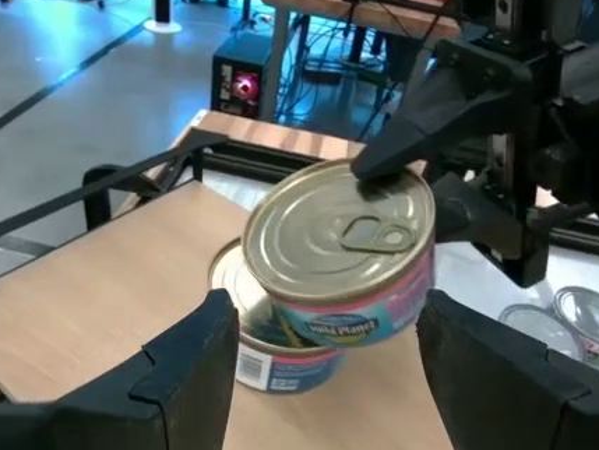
Which sits further from the lens, the blue-and-pink can at (268, 347) or the spot at pixel (168, 369)?
Answer:
The blue-and-pink can at (268, 347)
What's the distance from my viewpoint to the spot at pixel (240, 98)? (in mm)
Answer:
About 2136 millimeters
Compute the depth of the spot at pixel (404, 439) in camera coordinates. (in mm)
Answer:
About 224 millimeters
Find out if the spot at pixel (191, 98) is farther than 2000 millimeters from the camera
True or false?
Answer:
True
